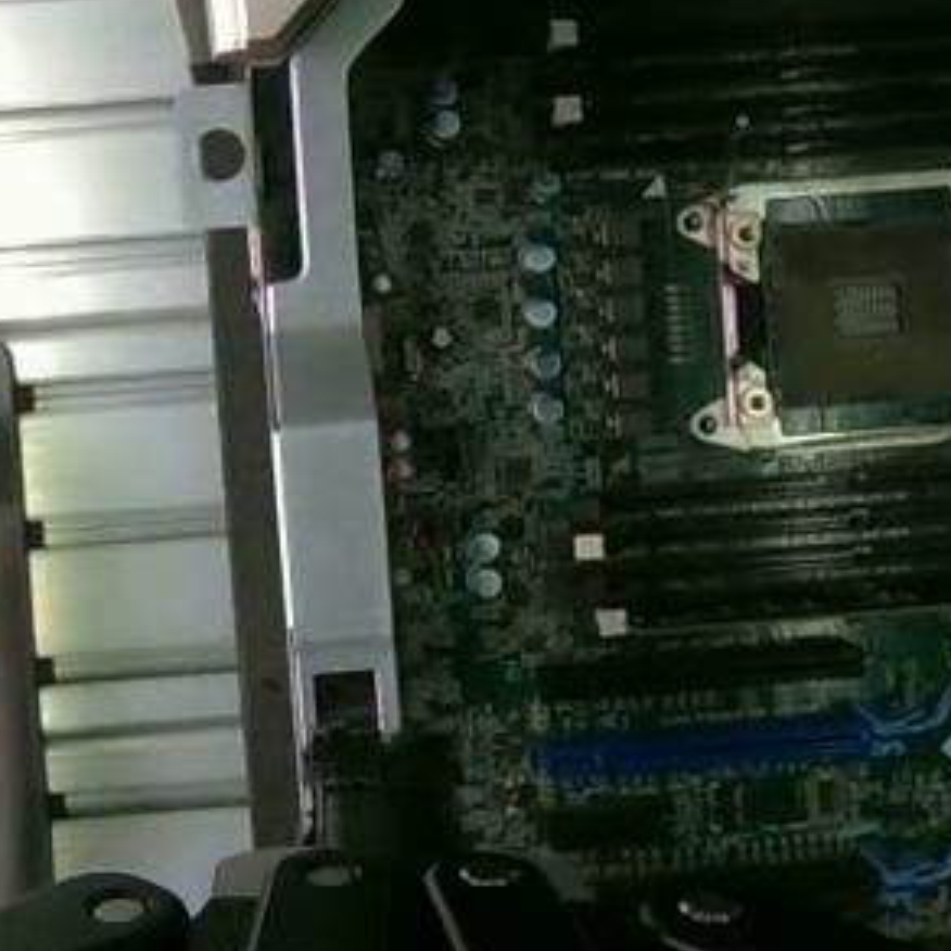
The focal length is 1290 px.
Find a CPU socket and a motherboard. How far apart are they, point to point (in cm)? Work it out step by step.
CPU socket: pixel (867, 301), depth ~ 35.3 cm
Motherboard: pixel (867, 415), depth ~ 35.4 cm
Difference in the image plane ~ 3.2 cm
Depth difference = 35.4 - 35.3 = 0.1 cm
Total distance = sqrt(difference in the image plane**2 + depth difference**2) = sqrt(3.2**2 + 0.1**2) = 3.2 cm
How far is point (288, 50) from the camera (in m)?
0.22
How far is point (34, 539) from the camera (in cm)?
37.2
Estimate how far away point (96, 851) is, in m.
0.37
